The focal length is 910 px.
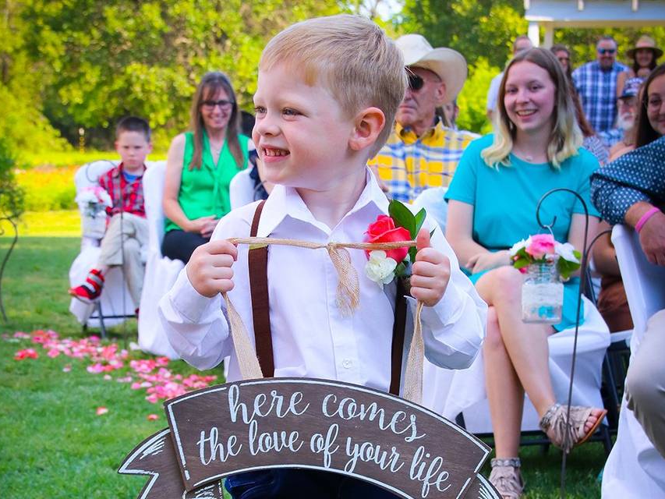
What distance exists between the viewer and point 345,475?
1.68 m

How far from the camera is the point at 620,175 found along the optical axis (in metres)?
3.26

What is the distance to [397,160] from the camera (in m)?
5.06

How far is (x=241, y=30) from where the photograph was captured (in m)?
26.9

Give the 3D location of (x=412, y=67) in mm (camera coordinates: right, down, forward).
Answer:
(446, -1012, 5090)

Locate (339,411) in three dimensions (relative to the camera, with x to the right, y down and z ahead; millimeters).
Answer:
(13, 292, 1652)

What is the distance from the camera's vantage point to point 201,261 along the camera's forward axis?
1786 mm

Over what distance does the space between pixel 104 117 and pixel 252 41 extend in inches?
293

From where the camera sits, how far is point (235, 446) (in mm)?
1622

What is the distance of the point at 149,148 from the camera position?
26.3ft

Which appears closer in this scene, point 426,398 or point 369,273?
point 369,273

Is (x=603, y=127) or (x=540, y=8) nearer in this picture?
(x=603, y=127)

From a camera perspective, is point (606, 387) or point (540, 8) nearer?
point (606, 387)

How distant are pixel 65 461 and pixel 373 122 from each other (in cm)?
269

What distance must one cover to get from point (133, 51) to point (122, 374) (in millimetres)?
21515

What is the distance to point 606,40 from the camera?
9.69m

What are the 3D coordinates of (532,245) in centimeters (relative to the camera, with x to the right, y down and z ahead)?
(70, -1, 319)

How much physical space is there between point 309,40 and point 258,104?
0.54ft

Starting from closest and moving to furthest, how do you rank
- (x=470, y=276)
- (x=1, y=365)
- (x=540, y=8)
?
1. (x=470, y=276)
2. (x=1, y=365)
3. (x=540, y=8)

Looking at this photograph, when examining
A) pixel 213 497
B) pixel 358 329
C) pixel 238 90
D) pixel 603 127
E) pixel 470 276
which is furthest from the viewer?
pixel 238 90

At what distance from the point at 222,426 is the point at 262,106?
65 cm

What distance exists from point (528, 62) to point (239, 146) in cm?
296

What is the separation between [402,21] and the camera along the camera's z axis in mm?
26099
